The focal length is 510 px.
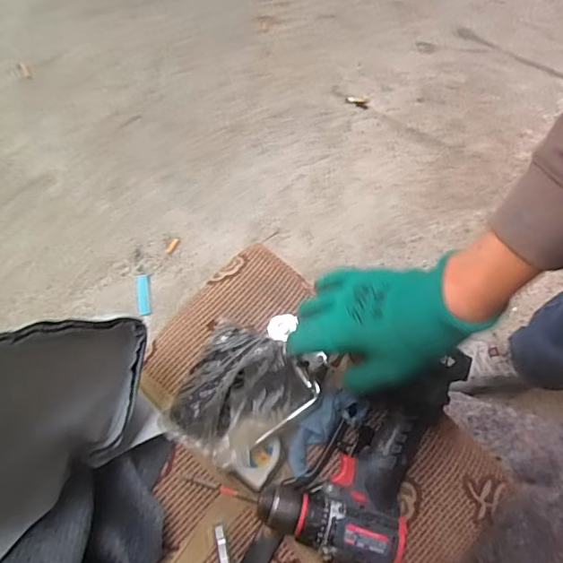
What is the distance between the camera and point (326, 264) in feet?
3.442

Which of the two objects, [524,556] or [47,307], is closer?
[524,556]

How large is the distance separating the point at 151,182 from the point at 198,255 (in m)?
0.202

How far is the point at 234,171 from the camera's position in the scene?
111.0cm

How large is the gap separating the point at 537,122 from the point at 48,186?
1098 millimetres

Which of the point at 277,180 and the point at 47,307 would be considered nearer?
the point at 47,307

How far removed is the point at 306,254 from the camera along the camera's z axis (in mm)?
1052

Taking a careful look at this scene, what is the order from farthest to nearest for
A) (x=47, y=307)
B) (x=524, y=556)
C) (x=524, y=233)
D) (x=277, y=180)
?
1. (x=277, y=180)
2. (x=47, y=307)
3. (x=524, y=556)
4. (x=524, y=233)

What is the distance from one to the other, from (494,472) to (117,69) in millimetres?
1134

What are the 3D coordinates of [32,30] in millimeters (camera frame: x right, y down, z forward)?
(-613, -620, 1254)

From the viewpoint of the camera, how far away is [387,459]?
49.4 centimetres

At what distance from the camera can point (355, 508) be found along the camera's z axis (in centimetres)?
47.6

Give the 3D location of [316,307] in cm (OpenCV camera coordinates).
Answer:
(3.3, 2.4, 48.0)

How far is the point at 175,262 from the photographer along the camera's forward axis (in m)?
1.039

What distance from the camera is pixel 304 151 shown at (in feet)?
3.691

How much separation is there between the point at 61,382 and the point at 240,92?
3.020 feet

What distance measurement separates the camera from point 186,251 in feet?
3.445

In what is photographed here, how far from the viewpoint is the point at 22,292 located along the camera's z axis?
3.298 feet

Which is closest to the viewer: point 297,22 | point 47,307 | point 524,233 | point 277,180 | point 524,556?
point 524,233

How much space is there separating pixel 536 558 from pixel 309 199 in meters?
0.758

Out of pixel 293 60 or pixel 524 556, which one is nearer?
pixel 524 556

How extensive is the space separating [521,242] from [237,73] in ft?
3.286

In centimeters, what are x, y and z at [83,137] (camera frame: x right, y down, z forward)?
(-43.9, -31.9, 112.9)
